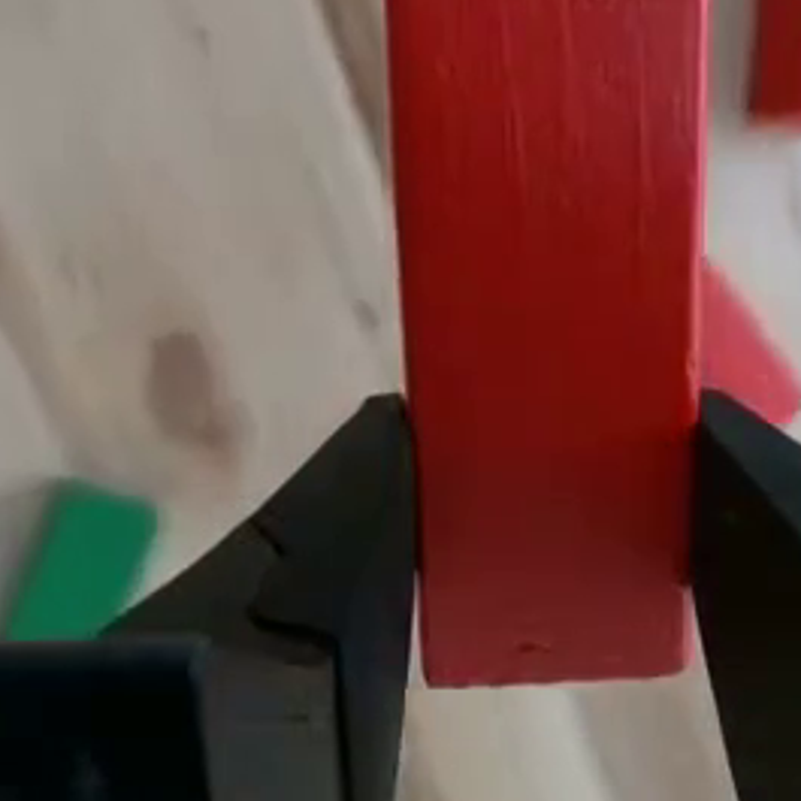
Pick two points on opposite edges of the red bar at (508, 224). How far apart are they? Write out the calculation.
True size: about 2.9 cm
Endpoints: (396, 229), (701, 218)
Size in pixels = sqrt((701 - 396)^2 + (229 - 218)^2) = 305 px
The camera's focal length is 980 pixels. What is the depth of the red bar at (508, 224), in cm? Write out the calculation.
Distance from the camera = focal length * true size / size in pixels = 980 * 2.9 / 305 = 9.3 cm
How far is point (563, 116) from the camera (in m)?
0.092
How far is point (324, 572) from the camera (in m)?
0.068
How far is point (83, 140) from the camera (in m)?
0.229
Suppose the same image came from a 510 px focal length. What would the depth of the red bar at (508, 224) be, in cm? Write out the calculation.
Distance from the camera = focal length * true size / size in pixels = 510 * 2.9 / 305 = 4.8 cm
